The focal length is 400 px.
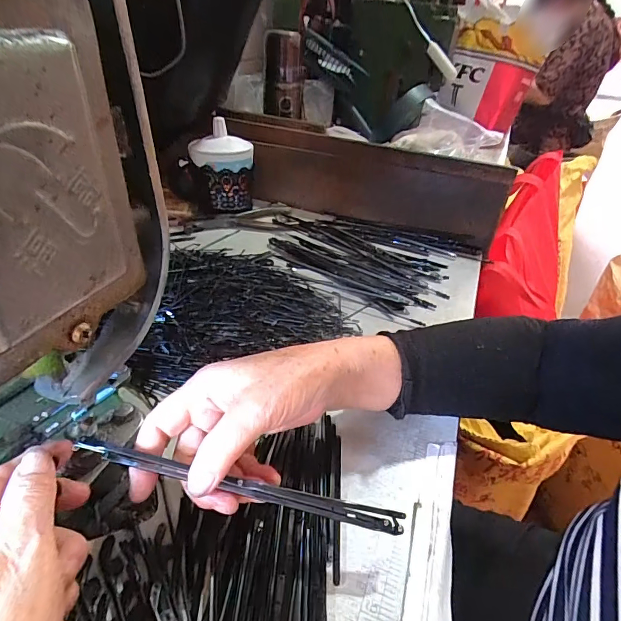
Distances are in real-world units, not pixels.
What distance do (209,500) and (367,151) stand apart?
1.696 feet

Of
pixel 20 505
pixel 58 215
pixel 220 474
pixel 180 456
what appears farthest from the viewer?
pixel 180 456

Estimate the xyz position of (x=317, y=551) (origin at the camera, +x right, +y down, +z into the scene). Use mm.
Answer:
(4, 148, 246)

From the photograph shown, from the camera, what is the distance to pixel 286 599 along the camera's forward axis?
8.85 inches

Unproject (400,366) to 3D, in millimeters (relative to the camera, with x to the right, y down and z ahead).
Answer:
(64, 39, 281)

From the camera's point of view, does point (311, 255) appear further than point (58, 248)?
Yes

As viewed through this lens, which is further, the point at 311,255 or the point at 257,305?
the point at 311,255

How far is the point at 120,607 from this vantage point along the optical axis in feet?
0.716

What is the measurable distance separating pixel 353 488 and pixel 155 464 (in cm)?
13.6

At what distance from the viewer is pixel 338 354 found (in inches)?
10.27

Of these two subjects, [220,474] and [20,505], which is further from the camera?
[220,474]

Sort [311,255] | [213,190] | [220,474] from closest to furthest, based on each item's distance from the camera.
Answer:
[220,474], [311,255], [213,190]

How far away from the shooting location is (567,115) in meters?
1.753

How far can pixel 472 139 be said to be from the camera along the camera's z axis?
27.07 inches

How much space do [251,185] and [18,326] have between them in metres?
0.543

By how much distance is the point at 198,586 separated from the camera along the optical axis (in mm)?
227

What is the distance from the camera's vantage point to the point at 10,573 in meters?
0.147

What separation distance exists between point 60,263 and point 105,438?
0.468 ft

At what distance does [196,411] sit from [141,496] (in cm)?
5.2

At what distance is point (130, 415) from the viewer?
10.83 inches

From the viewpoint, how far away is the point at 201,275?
0.445 metres

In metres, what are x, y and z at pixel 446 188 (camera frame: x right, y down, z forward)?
(0.195, -0.173, 0.570)

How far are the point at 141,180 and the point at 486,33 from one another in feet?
3.916
